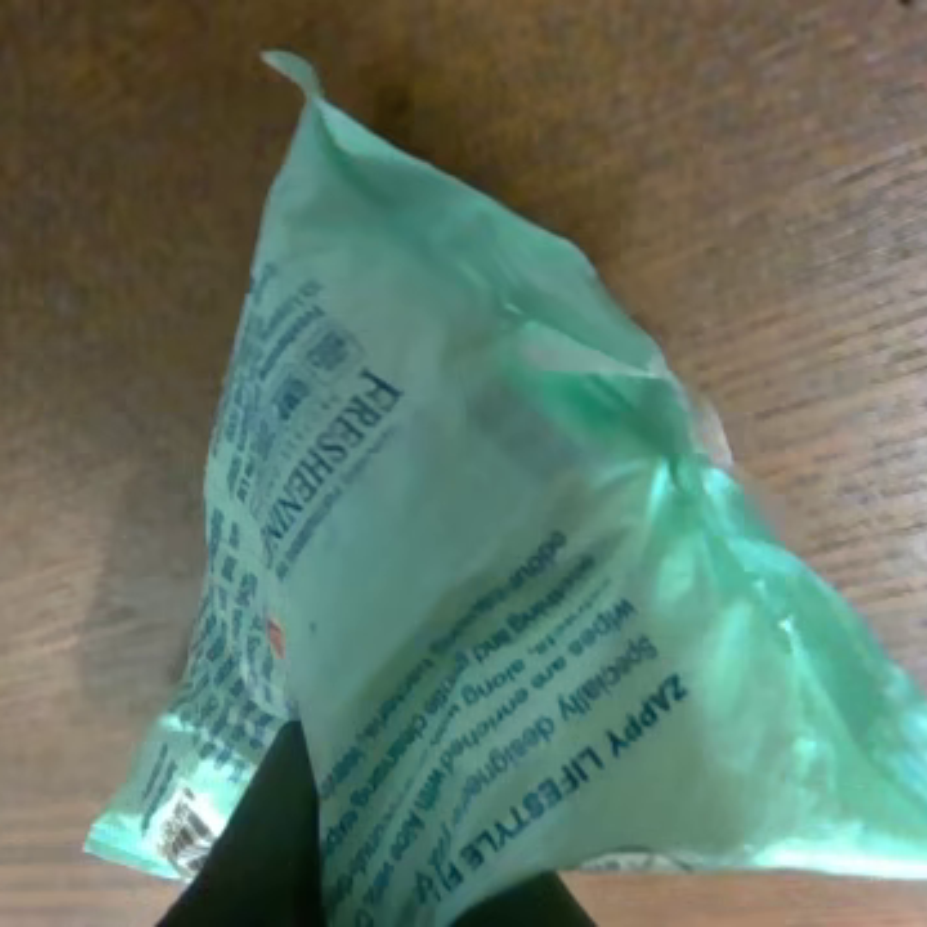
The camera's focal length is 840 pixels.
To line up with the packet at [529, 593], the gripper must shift right.
